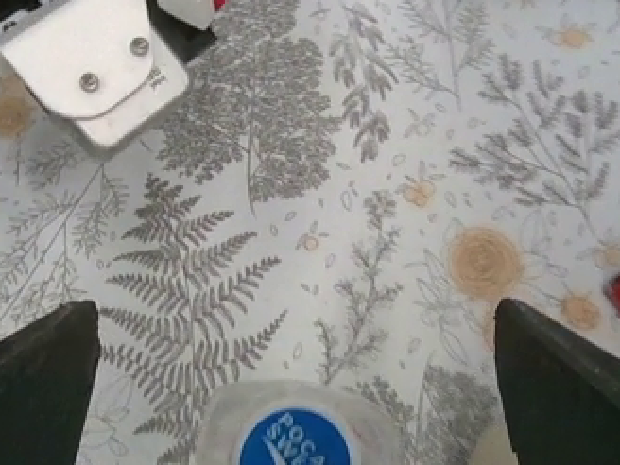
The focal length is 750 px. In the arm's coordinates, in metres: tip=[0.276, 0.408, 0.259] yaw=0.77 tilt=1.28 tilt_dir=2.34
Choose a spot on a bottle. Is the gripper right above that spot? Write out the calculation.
Bottle: pixel (297, 460)
Where the gripper would land: (296, 450)
Gap right in the image ~ 0.001 m
Gap up in the image ~ -0.025 m
Image right, in the arm's axes = (cos(yaw), sin(yaw)) = (cos(0.77), sin(0.77)) = (0.718, 0.696)
Image up, in the arm's axes = (-sin(yaw), cos(yaw)) = (-0.696, 0.718)
Move = gap right * image right + gap up * image up = 0.001 * (0.718, 0.696) + (-0.025) * (-0.696, 0.718) = (0.018, -0.017) m
New position = tip + move = (0.276, 0.408) + (0.018, -0.017) = (0.294, 0.391) m
Distance to move = sqrt(0.018**2 + (-0.017)**2) = 0.025 m
Lined up (within 0.02 m)? 0.025 >= 0.02, so no
